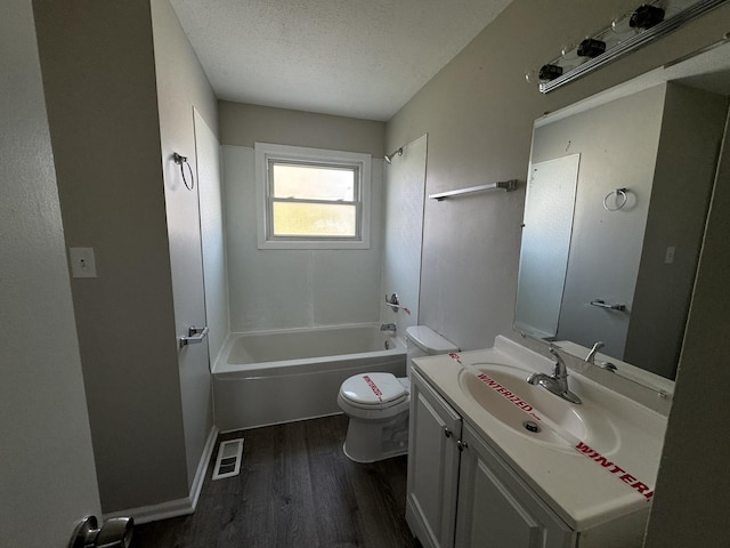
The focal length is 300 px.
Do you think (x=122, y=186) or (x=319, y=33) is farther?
(x=319, y=33)

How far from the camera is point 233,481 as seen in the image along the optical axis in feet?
5.81

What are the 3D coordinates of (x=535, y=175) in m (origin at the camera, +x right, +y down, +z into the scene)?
(0.76, -0.44, 1.34)

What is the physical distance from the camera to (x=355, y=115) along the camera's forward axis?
288cm

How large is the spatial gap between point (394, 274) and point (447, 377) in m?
1.76

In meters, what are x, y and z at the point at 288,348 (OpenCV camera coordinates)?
(-0.78, 0.75, 3.04)

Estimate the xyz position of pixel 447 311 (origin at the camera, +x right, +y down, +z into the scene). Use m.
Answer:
(0.55, 0.25, 2.00)

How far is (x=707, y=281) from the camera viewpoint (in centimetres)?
33

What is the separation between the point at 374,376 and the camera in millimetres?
2113

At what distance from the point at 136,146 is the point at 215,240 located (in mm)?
1130

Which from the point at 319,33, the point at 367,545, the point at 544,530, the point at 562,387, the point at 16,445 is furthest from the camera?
the point at 319,33

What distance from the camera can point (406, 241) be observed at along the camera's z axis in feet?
8.63

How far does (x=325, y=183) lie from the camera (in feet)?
10.0

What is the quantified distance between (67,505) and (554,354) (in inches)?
54.9

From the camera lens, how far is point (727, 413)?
309mm

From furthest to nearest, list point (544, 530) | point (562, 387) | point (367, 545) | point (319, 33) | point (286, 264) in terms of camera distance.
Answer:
1. point (286, 264)
2. point (319, 33)
3. point (367, 545)
4. point (562, 387)
5. point (544, 530)

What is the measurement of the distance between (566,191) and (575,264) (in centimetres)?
30

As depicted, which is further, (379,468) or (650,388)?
(379,468)

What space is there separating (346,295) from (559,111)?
7.87ft

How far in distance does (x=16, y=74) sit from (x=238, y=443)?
7.39 feet

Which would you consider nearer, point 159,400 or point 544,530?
point 544,530

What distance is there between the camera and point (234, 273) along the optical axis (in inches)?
112

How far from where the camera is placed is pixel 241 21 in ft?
5.23
